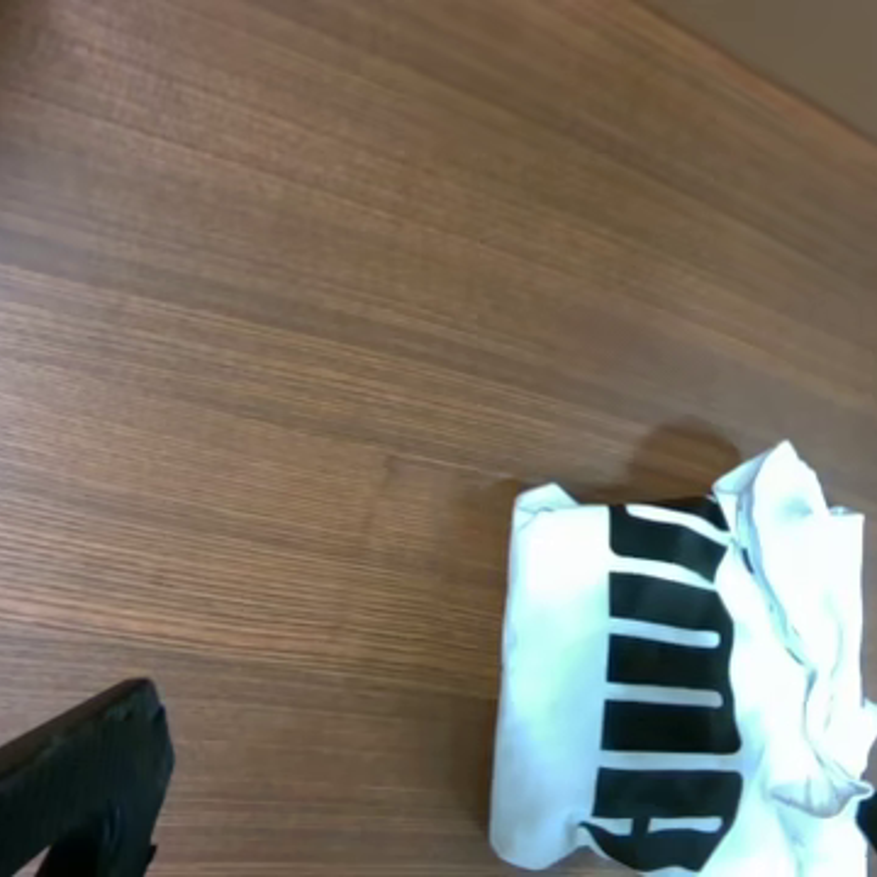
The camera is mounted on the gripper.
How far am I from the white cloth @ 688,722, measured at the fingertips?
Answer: Straight-line range from the fingertips to the white cloth @ 688,722: 30.0 centimetres.
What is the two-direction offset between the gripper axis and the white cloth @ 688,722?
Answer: In the gripper's frame, pointing the fingers straight at the white cloth @ 688,722 calls for a shift of 6.2 centimetres to the right and 21.0 centimetres down.
